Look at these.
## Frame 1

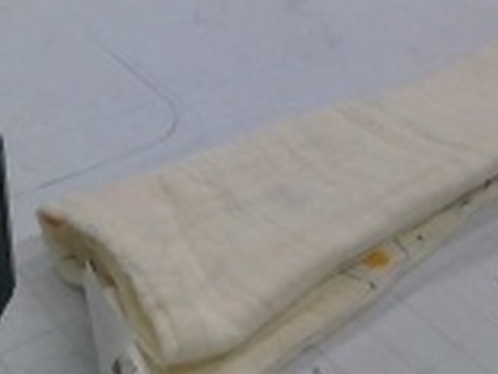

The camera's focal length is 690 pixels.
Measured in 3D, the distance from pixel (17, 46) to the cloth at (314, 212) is 169 millimetres.
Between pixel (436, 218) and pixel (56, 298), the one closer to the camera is pixel (56, 298).
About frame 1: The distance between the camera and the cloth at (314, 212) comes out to 229 millimetres.
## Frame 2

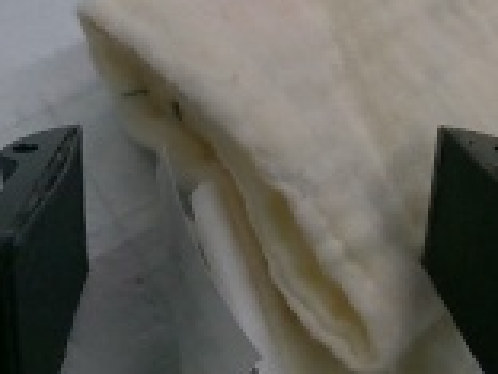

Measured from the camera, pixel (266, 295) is 89 millimetres away.
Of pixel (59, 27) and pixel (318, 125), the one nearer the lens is pixel (318, 125).
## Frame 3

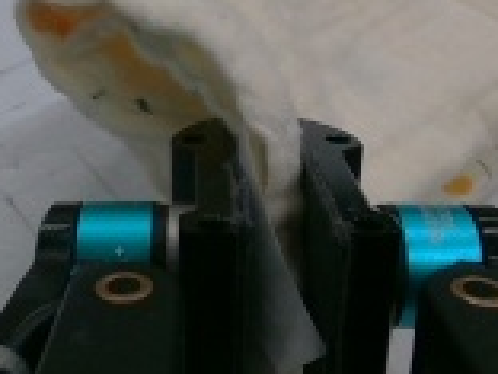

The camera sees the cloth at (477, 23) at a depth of 197 millimetres.
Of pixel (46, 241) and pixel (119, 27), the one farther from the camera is pixel (119, 27).
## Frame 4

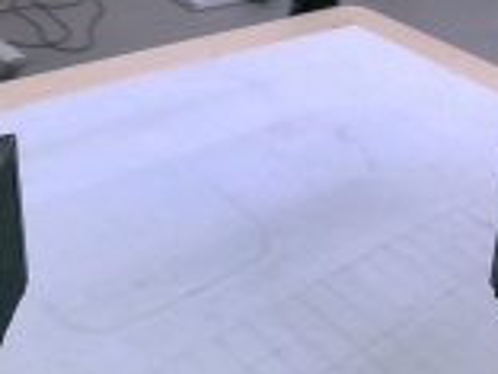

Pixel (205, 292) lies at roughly 387 millimetres from the camera.
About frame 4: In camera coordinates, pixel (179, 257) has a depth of 406 millimetres.
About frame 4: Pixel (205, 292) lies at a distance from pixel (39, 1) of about 2183 millimetres.
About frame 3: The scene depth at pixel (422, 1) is 190 millimetres.
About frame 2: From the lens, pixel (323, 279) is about 89 millimetres away.
